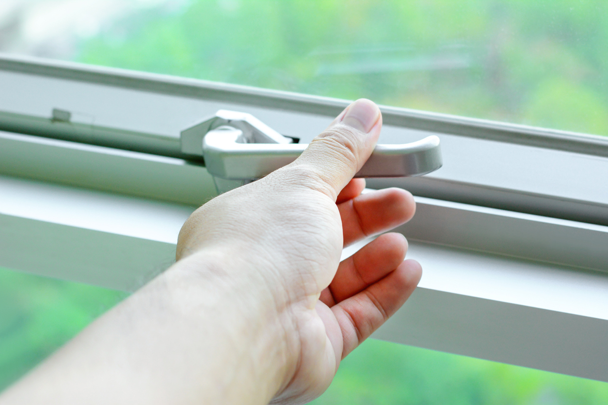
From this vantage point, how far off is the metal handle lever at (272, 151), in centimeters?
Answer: About 30.6 centimeters.
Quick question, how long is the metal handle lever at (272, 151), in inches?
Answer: About 5.3 inches.
